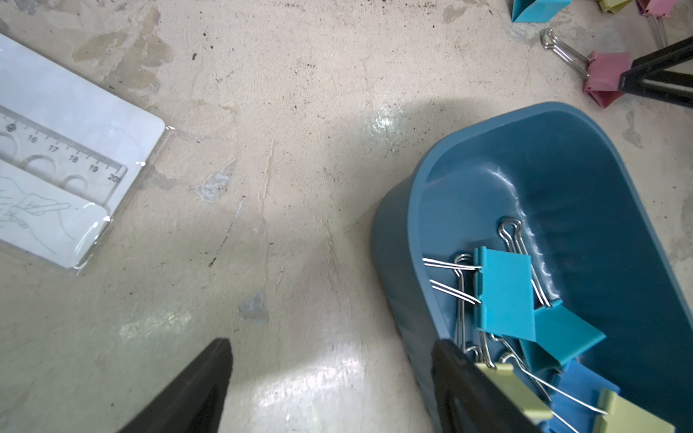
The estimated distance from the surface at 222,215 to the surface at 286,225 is 4 centimeters.
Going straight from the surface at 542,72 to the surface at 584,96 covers 6 centimeters.
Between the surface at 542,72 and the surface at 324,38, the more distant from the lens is the surface at 542,72.
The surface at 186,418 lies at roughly 7 centimeters from the camera.
